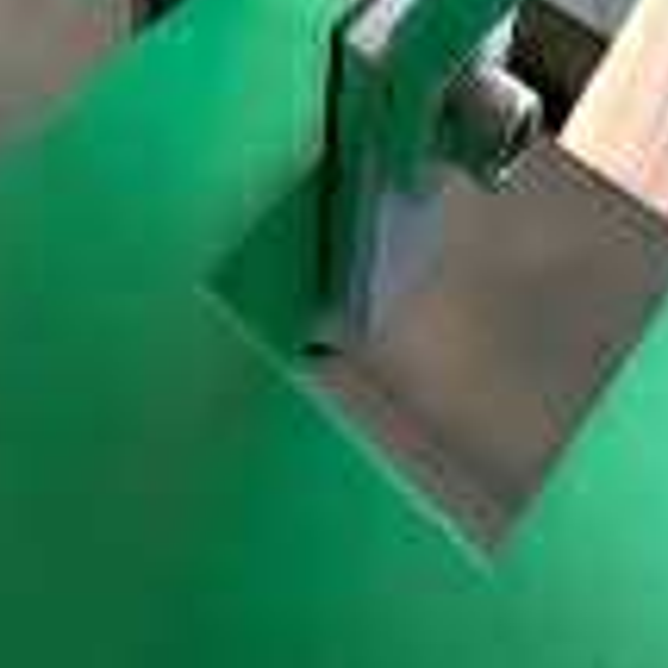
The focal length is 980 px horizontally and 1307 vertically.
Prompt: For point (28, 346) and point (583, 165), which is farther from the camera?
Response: Point (583, 165) is further away.

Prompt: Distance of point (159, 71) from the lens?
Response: Around 132 mm.

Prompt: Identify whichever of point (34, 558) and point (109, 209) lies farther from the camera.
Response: Point (109, 209) is the farther one.

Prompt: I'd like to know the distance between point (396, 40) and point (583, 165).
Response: About 480 mm apart.

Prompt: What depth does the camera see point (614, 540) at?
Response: Close to 106 mm.

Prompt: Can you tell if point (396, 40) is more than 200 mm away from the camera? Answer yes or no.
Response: No

